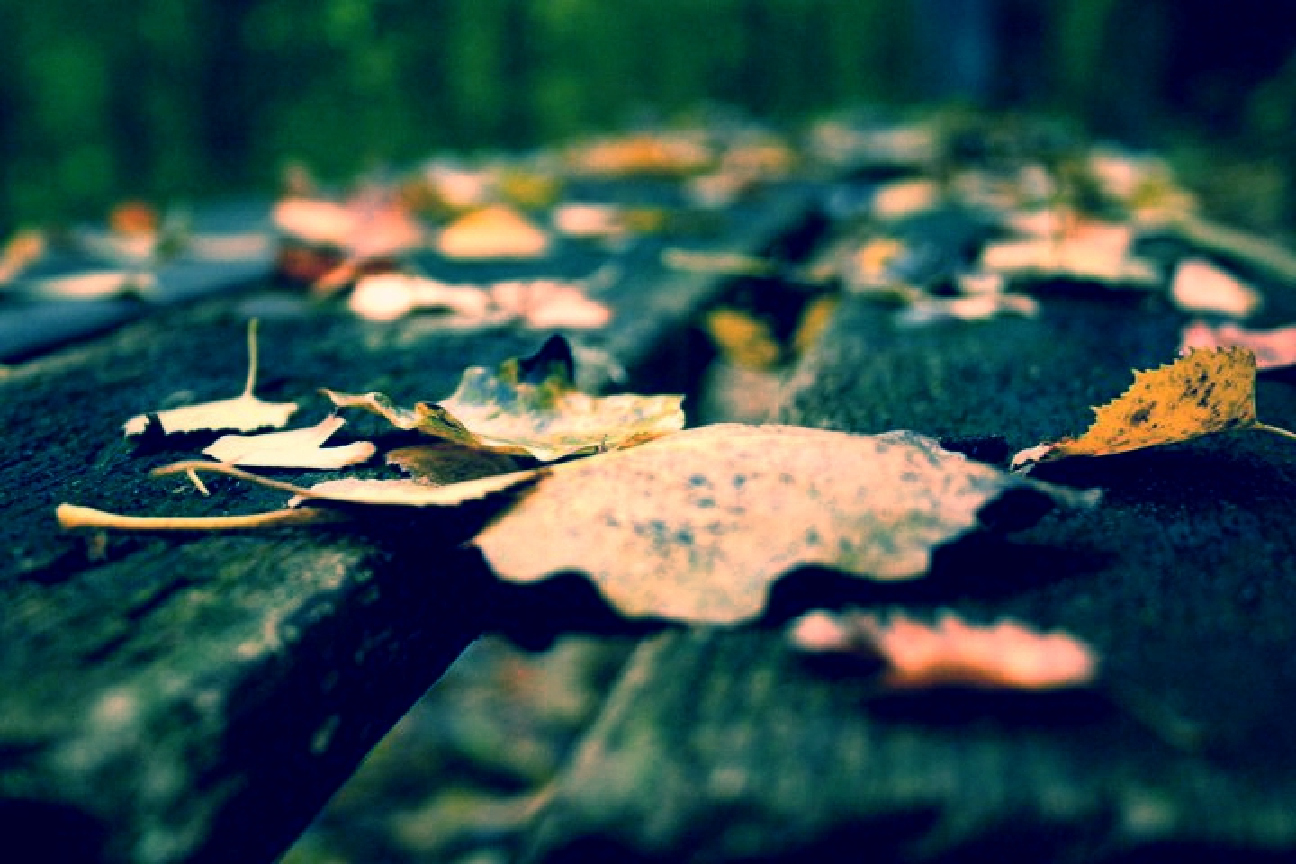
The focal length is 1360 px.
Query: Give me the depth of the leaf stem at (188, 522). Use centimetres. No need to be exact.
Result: 16 centimetres.
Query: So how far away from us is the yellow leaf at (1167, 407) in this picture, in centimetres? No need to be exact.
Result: 16 centimetres.
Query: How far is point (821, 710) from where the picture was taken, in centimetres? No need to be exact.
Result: 12 centimetres.
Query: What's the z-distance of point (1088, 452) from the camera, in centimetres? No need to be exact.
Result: 17 centimetres.
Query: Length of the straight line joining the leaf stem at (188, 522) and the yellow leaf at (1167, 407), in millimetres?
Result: 116 millimetres.
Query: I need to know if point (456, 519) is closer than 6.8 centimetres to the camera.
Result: No.
